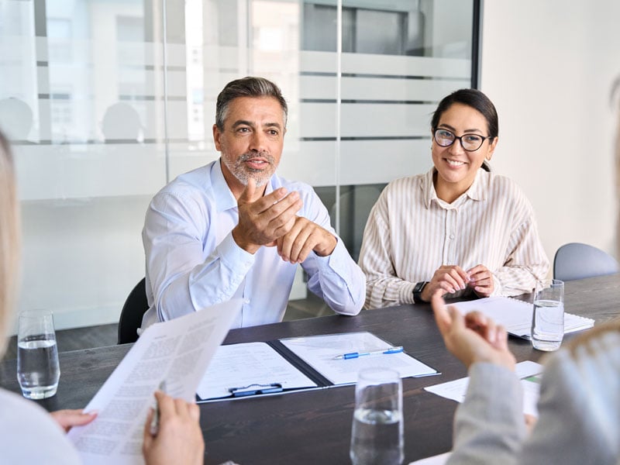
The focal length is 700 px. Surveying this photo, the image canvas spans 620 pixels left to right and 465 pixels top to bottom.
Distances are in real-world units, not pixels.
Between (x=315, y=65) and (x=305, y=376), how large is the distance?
2.87 metres

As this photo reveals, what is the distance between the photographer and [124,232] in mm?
3824

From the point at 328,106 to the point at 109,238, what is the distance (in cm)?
151

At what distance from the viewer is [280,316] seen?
8.18 feet

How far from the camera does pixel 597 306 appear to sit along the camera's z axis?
2359mm

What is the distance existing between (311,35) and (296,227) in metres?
2.34

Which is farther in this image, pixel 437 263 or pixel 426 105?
pixel 426 105

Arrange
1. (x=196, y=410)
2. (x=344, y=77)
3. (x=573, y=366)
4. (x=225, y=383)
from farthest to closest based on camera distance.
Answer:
1. (x=344, y=77)
2. (x=225, y=383)
3. (x=196, y=410)
4. (x=573, y=366)

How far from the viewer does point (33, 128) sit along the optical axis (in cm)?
348

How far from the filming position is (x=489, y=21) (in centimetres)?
484

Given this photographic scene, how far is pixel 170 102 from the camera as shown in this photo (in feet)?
12.4

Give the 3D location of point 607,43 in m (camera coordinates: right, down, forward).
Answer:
(2.31, -1.46, 5.43)

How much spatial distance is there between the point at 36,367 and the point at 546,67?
4.60 m

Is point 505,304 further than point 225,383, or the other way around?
point 505,304

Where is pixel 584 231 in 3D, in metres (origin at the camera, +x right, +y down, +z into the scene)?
(2.21, -0.01, 5.61)

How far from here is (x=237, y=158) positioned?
2498 millimetres

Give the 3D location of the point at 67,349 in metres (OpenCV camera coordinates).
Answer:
(-1.32, 0.64, 3.79)

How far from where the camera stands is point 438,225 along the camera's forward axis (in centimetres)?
278

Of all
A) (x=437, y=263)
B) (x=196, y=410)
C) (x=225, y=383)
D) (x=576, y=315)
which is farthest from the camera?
(x=437, y=263)

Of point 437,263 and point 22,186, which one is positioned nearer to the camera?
point 437,263

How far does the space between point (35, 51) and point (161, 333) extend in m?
2.54

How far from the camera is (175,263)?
7.11ft

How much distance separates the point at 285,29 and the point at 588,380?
11.8 feet
